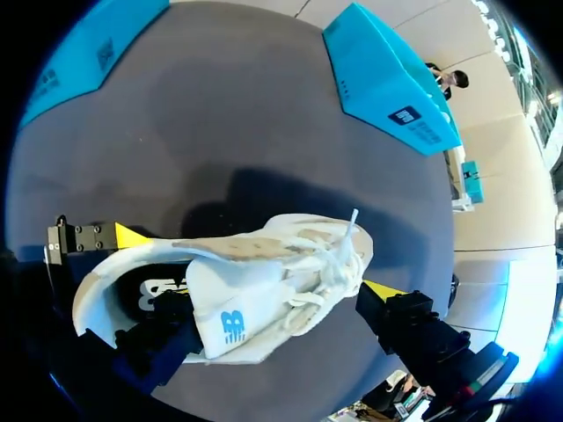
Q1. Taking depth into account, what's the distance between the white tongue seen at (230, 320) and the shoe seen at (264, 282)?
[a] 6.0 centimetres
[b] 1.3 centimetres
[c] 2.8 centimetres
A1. [c] 2.8 centimetres

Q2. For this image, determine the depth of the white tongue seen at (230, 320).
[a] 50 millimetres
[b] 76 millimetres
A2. [b] 76 millimetres

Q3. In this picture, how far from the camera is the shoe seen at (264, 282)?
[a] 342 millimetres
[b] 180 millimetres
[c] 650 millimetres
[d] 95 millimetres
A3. [d] 95 millimetres

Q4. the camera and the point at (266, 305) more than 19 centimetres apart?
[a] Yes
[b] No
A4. [b] No

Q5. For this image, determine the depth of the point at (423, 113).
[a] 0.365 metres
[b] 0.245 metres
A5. [b] 0.245 metres

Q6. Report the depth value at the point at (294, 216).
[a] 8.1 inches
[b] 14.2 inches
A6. [a] 8.1 inches

